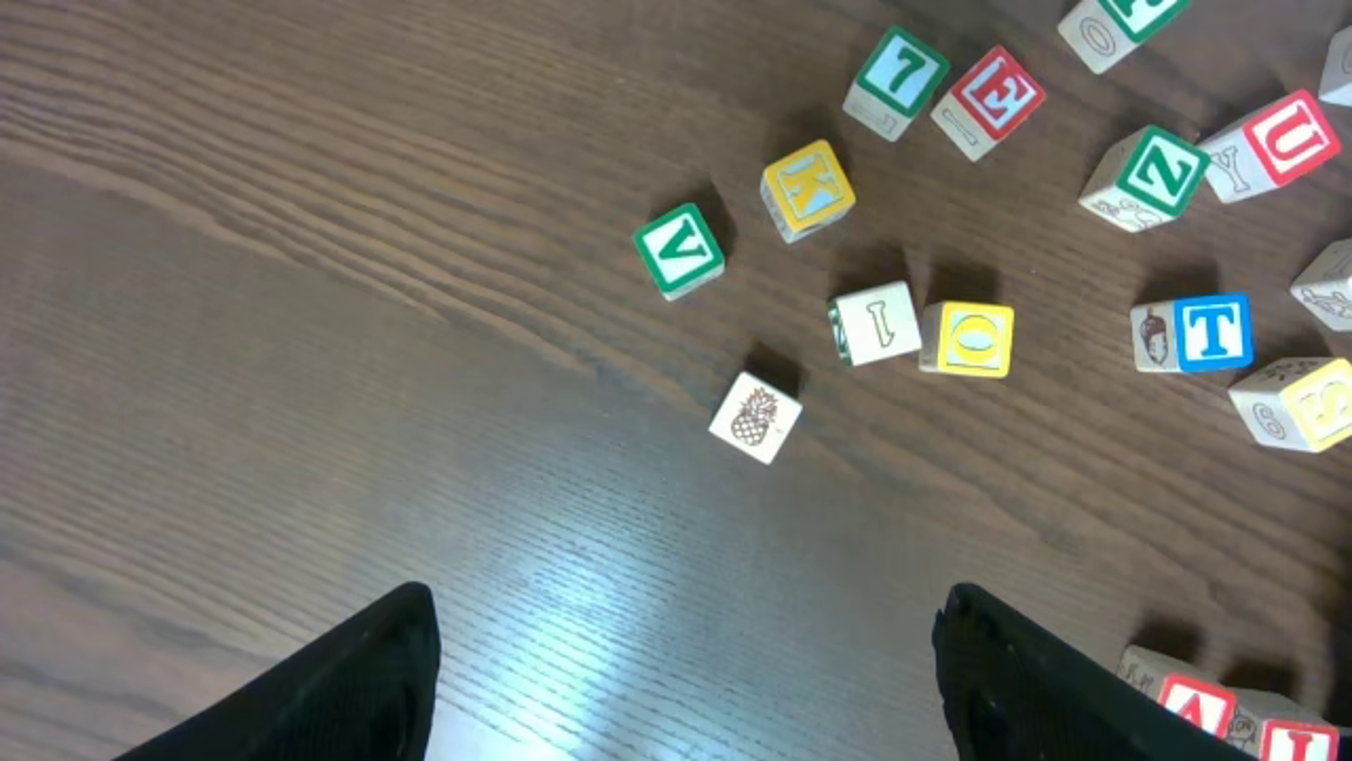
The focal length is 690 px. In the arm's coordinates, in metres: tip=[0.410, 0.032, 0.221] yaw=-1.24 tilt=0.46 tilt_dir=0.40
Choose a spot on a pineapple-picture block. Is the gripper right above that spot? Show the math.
Pineapple-picture block: at (757, 413)
Going straight down, the gripper lands at: (693, 455)
Gap right in the image ≈ 0.026 m
Gap up in the image ≈ 0.022 m
Image right, in the arm's axes = (cos(yaw), sin(yaw)) = (cos(-1.24), sin(-1.24)) = (0.325, -0.946)
Image up, in the arm's axes = (-sin(yaw), cos(yaw)) = (0.946, 0.325)
Move = gap right × image right + gap up × image up = 0.026 × (0.325, -0.946) + 0.022 × (0.946, 0.325) = (0.029, -0.017) m
Goal = tip + move = (0.410, 0.032) + (0.029, -0.017) = (0.439, 0.015) m
Distance to move = √(0.029² + (-0.017)²) = 0.034 m
Lined up (within 0.02 m)? 0.034 ≥ 0.02, so no
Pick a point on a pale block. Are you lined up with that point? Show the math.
Pale block: at (1175, 685)
Going straight down, the gripper lands at: (693, 455)
Gap right in the image ≈ 0.203 m
Gap up in the image ≈ -0.091 m
Image right, in the arm's axes = (cos(yaw), sin(yaw)) = (cos(-1.24), sin(-1.24)) = (0.325, -0.946)
Image up, in the arm's axes = (-sin(yaw), cos(yaw)) = (0.946, 0.325)
Move = gap right × image right + gap up × image up = 0.203 × (0.325, -0.946) + (-0.091) × (0.946, 0.325) = (-0.020, -0.222) m
Goal = tip + move = (0.410, 0.032) + (-0.020, -0.222) = (0.390, -0.190) m
Distance to move = √((-0.020)² + (-0.222)²) = 0.223 m
Lined up (within 0.02 m)? 0.223 ≥ 0.02, so no
